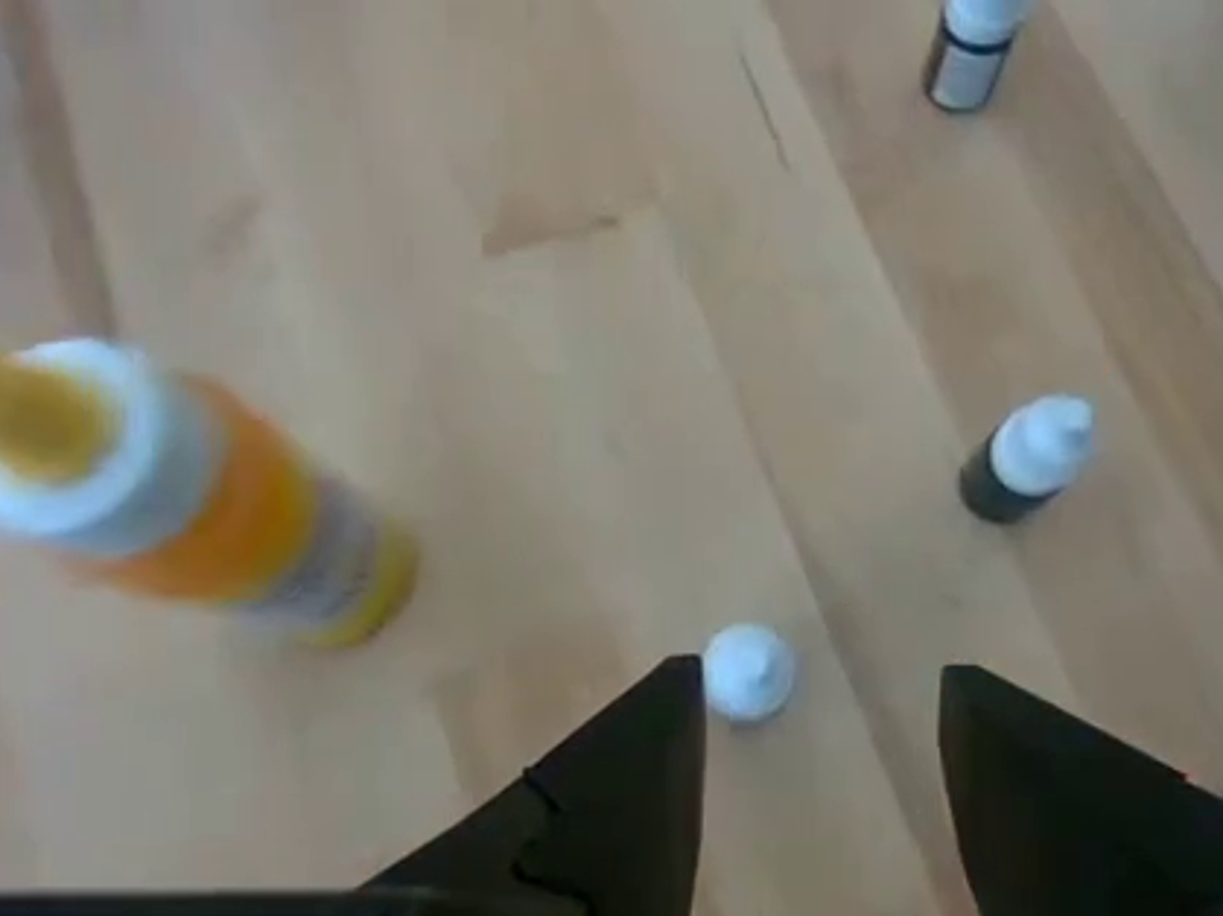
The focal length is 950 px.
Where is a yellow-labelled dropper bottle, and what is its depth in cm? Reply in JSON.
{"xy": [124, 468], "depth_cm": 11.9}
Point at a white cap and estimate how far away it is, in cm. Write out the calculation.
Pixel: (745, 654)
Edges: (750, 625), (750, 722)
Span in pixels = 722 - 625 = 97 px
True span ≈ 1.8 cm
Depth = focal length * true span / span in pixels = 950 * 1.8 / 97 = 17.6 cm
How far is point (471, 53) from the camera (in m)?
0.242
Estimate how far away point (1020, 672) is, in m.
0.211
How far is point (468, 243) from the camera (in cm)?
23.1
